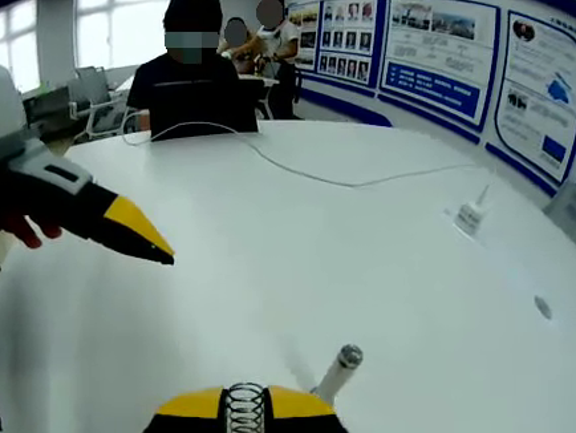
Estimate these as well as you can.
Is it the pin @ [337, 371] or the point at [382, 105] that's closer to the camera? pin @ [337, 371]
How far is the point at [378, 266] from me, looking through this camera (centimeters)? 25.8
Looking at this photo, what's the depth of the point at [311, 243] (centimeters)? 27.2
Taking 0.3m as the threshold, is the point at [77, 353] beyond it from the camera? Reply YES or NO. NO
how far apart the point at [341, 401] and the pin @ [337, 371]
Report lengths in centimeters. 5.4
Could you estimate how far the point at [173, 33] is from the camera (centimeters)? 63.5
